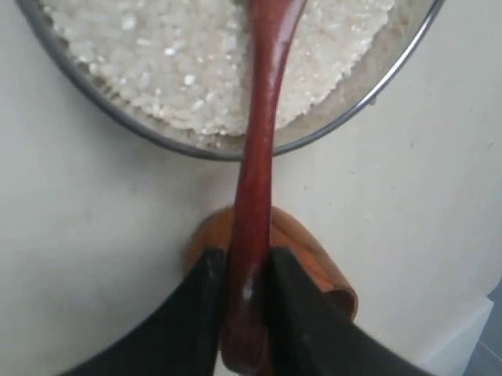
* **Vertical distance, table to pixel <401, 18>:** 5.9 cm
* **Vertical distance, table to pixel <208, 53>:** 5.6 cm
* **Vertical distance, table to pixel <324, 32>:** 5.2 cm
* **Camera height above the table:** 15.1 cm
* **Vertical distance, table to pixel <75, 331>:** 0.0 cm
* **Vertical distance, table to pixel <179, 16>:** 5.6 cm
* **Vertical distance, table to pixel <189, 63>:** 5.7 cm
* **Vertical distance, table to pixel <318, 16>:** 5.0 cm
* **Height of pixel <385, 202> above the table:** 0.0 cm
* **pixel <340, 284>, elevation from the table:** 7.8 cm
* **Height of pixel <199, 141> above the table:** 5.8 cm
